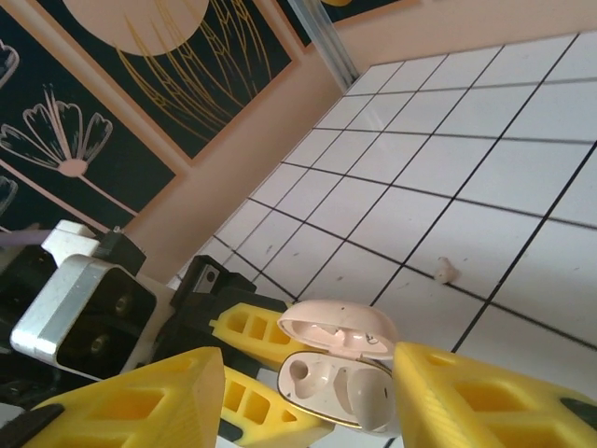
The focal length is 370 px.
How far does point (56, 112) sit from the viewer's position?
0.60 m

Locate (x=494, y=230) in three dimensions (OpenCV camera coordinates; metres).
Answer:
(0.196, 0.002, 0.365)

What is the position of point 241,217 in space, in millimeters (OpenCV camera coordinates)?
(-108, -21, 698)

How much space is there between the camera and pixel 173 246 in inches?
29.70

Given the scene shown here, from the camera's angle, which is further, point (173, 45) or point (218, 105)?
point (218, 105)

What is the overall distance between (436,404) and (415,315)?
0.31m

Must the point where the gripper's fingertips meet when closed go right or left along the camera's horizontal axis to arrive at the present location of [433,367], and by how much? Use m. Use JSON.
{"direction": "right", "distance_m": 0.025}

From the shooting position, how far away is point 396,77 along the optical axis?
0.70 meters

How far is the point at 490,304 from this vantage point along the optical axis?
1.049 feet

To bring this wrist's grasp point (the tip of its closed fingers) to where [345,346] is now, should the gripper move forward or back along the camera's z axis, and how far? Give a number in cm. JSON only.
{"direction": "forward", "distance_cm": 5.4}

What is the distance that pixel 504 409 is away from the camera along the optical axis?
6.8 centimetres

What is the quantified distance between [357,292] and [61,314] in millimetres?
320

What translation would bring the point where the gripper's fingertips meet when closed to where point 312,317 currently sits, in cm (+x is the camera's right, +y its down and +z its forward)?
(0.3, -0.1, 4.5)

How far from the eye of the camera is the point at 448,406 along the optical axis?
0.06 meters

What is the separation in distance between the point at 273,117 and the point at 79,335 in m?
0.72

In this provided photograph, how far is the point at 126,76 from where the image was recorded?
2.103 feet

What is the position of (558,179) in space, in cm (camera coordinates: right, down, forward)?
(25.7, -4.8, 36.0)

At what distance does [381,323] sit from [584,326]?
0.23m

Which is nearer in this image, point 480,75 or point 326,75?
point 480,75

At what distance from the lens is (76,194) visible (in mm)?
644

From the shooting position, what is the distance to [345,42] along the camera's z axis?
0.80m

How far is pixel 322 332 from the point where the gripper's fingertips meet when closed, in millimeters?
59

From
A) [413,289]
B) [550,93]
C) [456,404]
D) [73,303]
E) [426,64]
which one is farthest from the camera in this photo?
[426,64]

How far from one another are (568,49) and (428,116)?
184 millimetres

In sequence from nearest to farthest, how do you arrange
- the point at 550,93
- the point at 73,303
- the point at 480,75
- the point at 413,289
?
the point at 73,303
the point at 413,289
the point at 550,93
the point at 480,75

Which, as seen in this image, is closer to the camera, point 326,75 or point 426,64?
point 426,64

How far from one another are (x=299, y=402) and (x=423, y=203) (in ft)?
1.16
